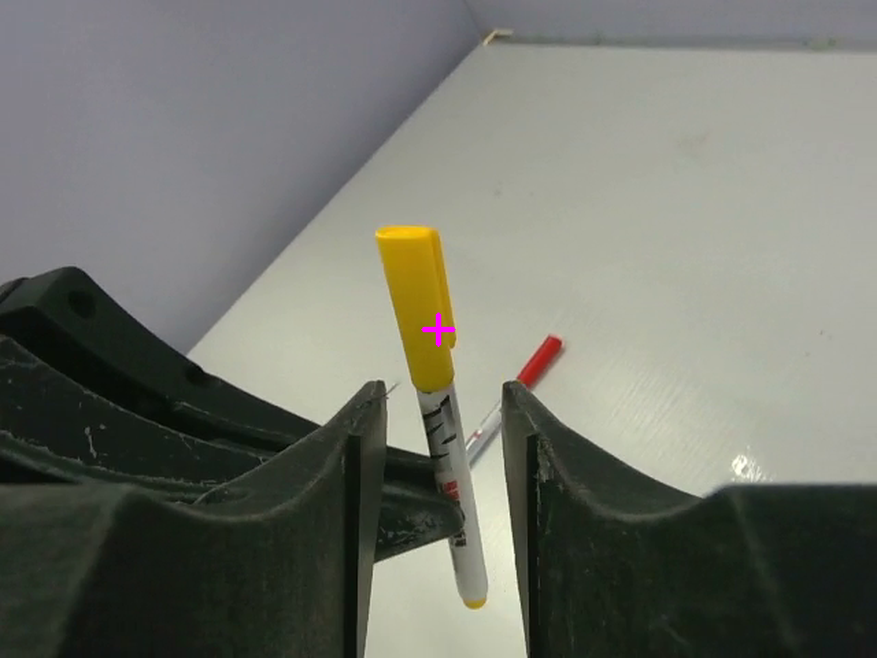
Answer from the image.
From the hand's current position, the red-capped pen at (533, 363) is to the right.
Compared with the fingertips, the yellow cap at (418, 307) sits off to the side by 0.5 centimeters to the left.
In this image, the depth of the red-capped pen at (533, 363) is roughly 38.1 centimeters.
